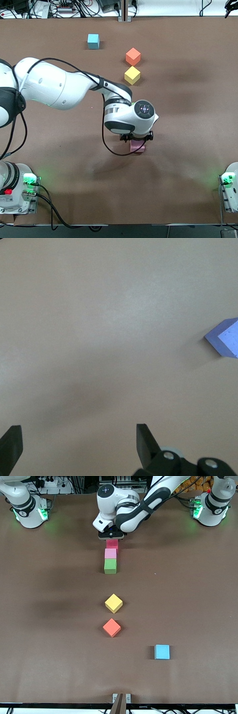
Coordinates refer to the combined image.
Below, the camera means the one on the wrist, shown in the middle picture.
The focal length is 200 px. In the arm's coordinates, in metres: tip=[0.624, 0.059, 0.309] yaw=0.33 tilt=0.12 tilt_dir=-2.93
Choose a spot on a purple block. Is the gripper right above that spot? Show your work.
Purple block: pixel (232, 337)
Going straight down, the gripper lands at: (103, 367)
Error right in the image ≈ 0.261 m
Error up in the image ≈ 0.071 m
Image right, in the arm's axes = (cos(yaw), sin(yaw)) = (cos(0.33), sin(0.33)) = (0.946, 0.324)
Image up, in the arm's axes = (-sin(yaw), cos(yaw)) = (-0.324, 0.946)
Move = error right · image right + error up · image up = 0.261 · (0.946, 0.324) + 0.071 · (-0.324, 0.946) = (0.224, 0.152) m
Target = tip + move = (0.624, 0.059) + (0.224, 0.152) = (0.848, 0.211) m
Length of the move = √(0.224² + 0.152²) = 0.271 m
Lined up (within 0.02 m)? 0.271 ≥ 0.02, so no
